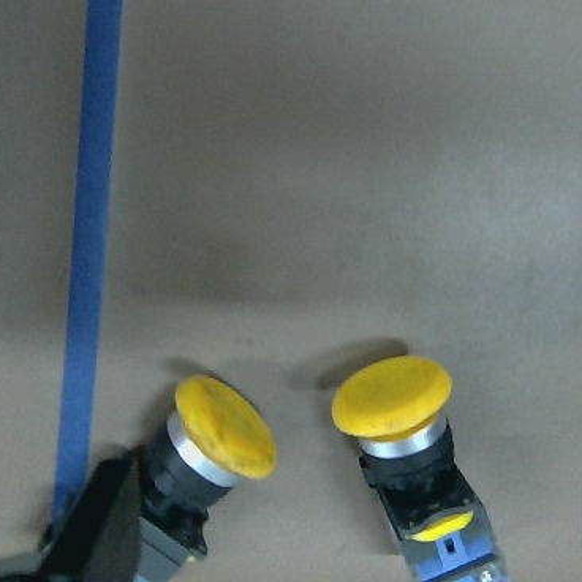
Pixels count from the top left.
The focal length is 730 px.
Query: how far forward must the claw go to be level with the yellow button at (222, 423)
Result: Roughly 2.1 in.
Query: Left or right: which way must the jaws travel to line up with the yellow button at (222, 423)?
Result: Left.
